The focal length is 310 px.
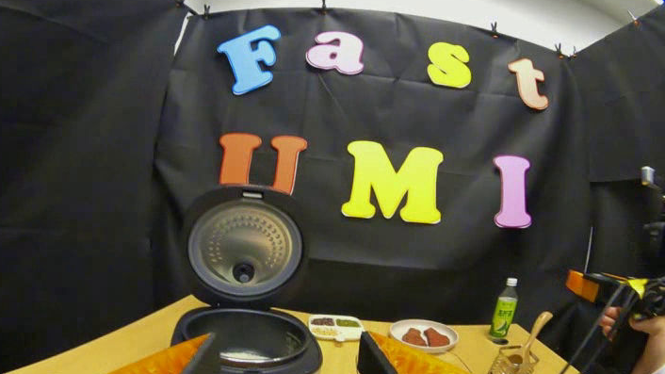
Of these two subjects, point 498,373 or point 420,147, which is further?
point 420,147

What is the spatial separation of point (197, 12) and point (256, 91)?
2.029 feet

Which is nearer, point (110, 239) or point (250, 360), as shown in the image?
point (250, 360)

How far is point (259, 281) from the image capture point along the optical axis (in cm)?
49.2

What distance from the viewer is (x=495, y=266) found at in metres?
0.911

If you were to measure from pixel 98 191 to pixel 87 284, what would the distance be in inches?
13.51

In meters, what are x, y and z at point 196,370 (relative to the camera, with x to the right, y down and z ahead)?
(-0.055, 0.087, 0.094)

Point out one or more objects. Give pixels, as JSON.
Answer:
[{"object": "open cooker", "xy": [257, 355]}]

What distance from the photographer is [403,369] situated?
0.336 ft

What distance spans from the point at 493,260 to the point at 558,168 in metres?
0.482

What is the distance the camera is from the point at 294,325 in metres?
0.434

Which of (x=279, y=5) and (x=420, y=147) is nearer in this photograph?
(x=420, y=147)

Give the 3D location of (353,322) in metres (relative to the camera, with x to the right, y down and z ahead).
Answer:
(0.068, 0.432, 0.769)

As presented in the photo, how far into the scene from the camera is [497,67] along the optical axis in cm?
97.8

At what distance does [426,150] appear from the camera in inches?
38.11

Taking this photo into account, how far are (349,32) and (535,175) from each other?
91.4 cm

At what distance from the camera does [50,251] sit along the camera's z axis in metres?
0.556

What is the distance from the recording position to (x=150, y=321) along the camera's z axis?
0.565 metres
